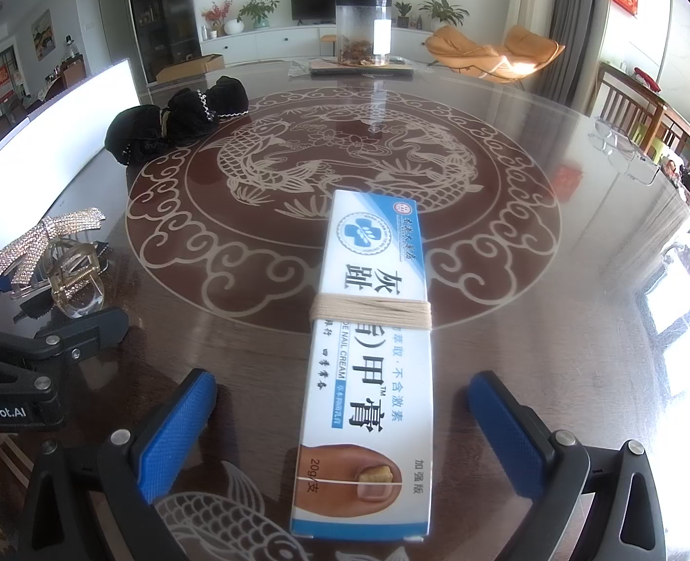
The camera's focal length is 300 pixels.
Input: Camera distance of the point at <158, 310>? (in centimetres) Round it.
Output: 13 cm.
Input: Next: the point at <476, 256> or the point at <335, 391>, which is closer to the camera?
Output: The point at <335, 391>.
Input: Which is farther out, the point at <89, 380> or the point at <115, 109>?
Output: The point at <115, 109>.
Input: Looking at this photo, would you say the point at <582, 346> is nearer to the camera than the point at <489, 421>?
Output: No.
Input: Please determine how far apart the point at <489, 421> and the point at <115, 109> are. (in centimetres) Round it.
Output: 50 cm.
